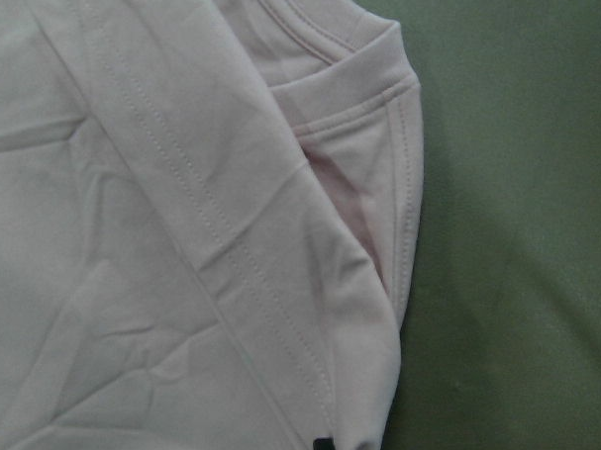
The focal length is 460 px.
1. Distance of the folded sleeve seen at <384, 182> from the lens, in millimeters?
About 161 millimeters.
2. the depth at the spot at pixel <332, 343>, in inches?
Roughly 6.2 inches from the viewpoint.
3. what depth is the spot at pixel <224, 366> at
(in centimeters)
Around 16.5 centimeters.
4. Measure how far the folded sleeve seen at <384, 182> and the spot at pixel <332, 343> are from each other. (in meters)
Estimated: 0.059 meters.
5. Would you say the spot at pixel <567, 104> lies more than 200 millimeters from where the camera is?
No.
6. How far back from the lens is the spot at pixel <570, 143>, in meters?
That's 0.155 meters.
